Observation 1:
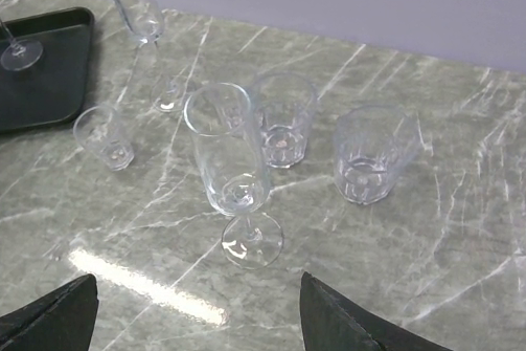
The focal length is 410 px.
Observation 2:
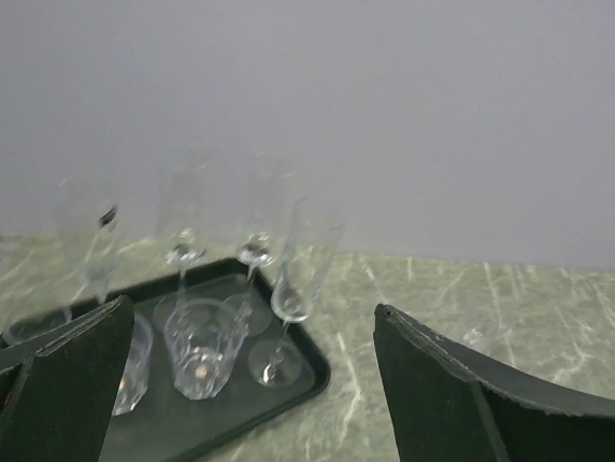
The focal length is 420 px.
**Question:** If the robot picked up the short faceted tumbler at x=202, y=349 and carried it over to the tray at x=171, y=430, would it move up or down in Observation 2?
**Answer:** down

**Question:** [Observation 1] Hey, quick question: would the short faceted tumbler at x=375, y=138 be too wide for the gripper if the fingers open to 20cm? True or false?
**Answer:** false

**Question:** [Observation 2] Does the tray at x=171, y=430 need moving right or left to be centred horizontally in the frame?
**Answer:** right

